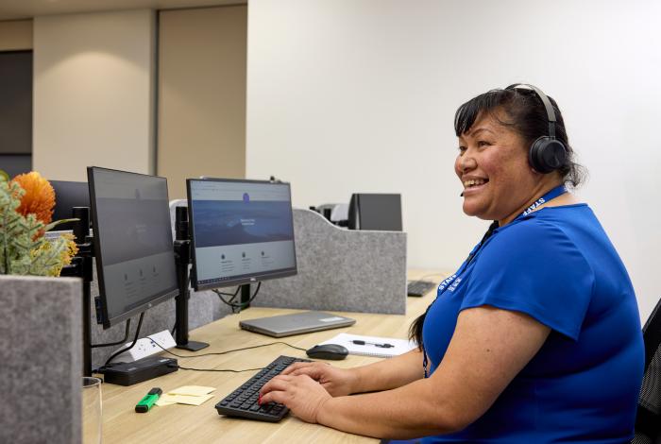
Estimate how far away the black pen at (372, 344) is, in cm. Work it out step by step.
Edge pixels: (351, 341), (394, 346)
Physical size across the line of sight ≈ 10.7 cm
Apparent size = sqrt((394 - 351)^2 + (346 - 341)^2) = 43 px
Focal length ≈ 570 px
Distance = focal length * physical size / apparent size = 570 * 10.7 / 43 = 141.8 cm
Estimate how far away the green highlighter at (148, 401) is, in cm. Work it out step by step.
Edge pixels: (161, 388), (137, 413)
Physical size across the line of sight ≈ 5.7 cm
Apparent size = sqrt((161 - 137)^2 + (413 - 388)^2) = 35 px
Distance = focal length * physical size / apparent size = 570 * 5.7 / 35 = 92.8 cm
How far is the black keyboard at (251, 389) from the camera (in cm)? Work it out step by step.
Edge pixels: (233, 417), (309, 359)
Physical size across the line of sight ≈ 15.5 cm
Apparent size = sqrt((309 - 233)^2 + (417 - 359)^2) = 96 px
Distance = focal length * physical size / apparent size = 570 * 15.5 / 96 = 92.0 cm
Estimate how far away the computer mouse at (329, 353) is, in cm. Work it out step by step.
Edge pixels: (306, 351), (348, 353)
Physical size across the line of sight ≈ 9.7 cm
Apparent size = sqrt((348 - 306)^2 + (353 - 351)^2) = 42 px
Distance = focal length * physical size / apparent size = 570 * 9.7 / 42 = 131.6 cm
